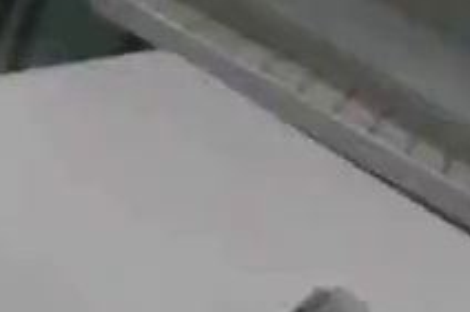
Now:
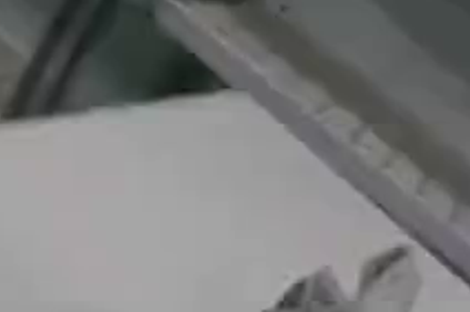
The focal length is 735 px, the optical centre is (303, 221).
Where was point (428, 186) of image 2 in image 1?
[382, 125]
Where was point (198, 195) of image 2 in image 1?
[117, 139]
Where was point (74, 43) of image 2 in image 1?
[12, 39]
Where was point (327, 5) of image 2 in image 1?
out of view
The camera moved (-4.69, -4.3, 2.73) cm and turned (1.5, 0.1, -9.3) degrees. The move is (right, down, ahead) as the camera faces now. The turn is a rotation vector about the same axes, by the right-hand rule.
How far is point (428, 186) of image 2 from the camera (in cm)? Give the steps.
Match in image 1: (382, 125)
Lens distortion: small
With the camera's turn undone = (382, 125) rotated by (-1.5, -0.1, 9.3) degrees = (393, 158)
Parallax in x = 393 - 428 = -35 px
Pixels from centre = 393 - 303 = 90 px
Depth = (focal length × move right - pixels from centre × move ahead) / parallax = (735 × (-4.69) - 90 × 2.73) / (-35) = (-3447.15 - 245.7) / (-35) = -3692.85 / (-35) = 105.5 cm
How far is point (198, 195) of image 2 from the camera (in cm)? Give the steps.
Match in image 1: (117, 139)
Lens distortion: small
With the camera's turn undone = (117, 139) rotated by (-1.5, -0.1, 9.3) degrees = (130, 129)
Parallax in x = 130 - 198 = -68 px
Pixels from centre = 130 - 303 = -173 px
Depth = (focal length × move right - pixels from centre × move ahead) / parallax = (735 × (-4.69) - (-173) × 2.73) / (-68) = (-3447.15 - (-472.29)) / (-68) = -2974.86 / (-68) = 43.7 cm
